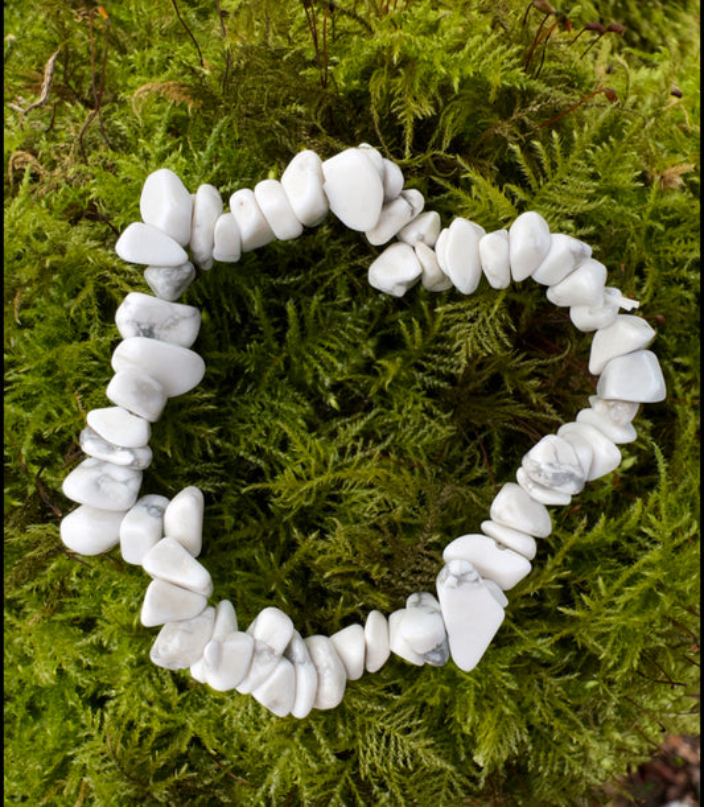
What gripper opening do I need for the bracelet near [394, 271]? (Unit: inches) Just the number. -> 2.9
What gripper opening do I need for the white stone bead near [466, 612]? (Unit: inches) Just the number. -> 0.3
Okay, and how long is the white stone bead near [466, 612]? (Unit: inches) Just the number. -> 0.6
